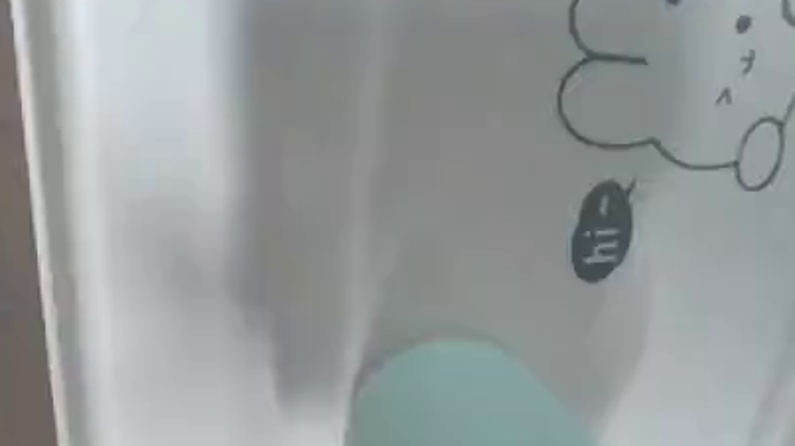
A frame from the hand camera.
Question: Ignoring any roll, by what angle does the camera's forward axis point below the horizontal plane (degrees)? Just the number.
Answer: 69

